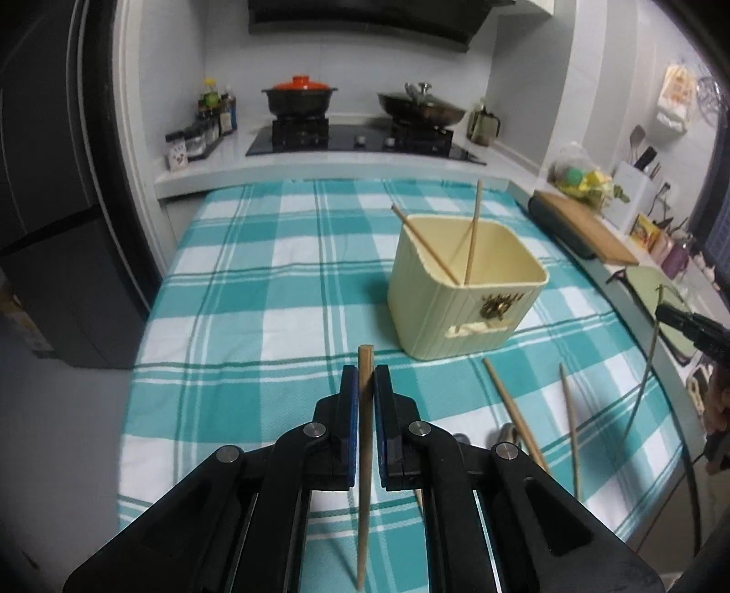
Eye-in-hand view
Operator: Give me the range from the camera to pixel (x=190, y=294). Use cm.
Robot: Around 36.7 cm.
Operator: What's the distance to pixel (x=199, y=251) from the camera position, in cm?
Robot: Roughly 44.1 cm.
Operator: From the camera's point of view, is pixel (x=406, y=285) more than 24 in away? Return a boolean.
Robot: False
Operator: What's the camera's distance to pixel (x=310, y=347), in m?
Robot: Depth: 0.331 m.
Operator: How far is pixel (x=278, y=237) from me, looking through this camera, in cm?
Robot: Its depth is about 48.1 cm.
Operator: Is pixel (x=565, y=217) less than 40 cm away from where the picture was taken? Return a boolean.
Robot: False
